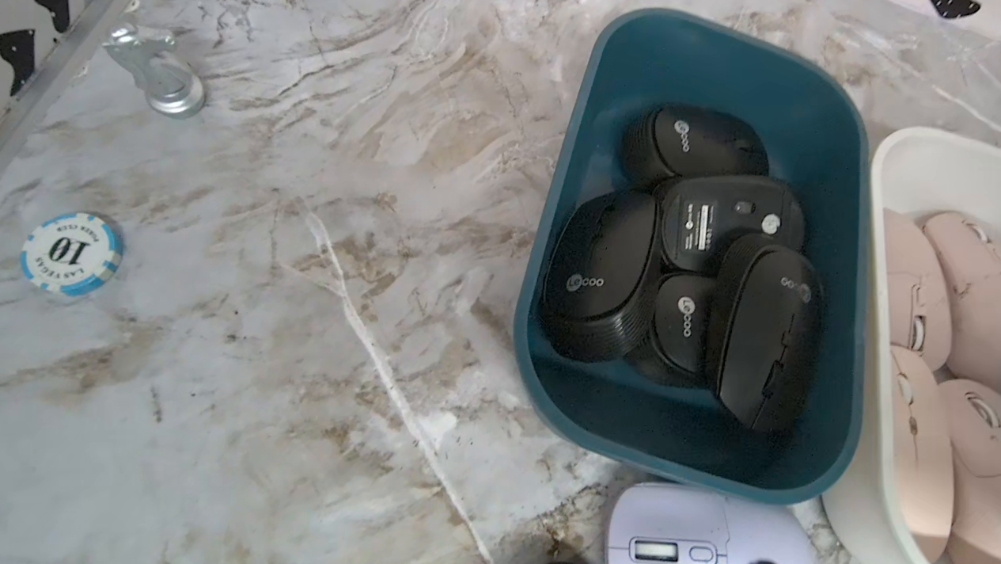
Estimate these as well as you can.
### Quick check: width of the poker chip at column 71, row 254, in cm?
I'd estimate 4.5 cm.

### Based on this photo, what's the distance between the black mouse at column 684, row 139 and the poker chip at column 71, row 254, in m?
Close to 0.331 m.

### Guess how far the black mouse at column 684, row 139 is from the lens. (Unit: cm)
I'd say 32.2 cm.

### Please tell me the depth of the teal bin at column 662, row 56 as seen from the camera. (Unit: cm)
About 32.7 cm from the camera.

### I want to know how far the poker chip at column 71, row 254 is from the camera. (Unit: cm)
Roughly 26.5 cm.

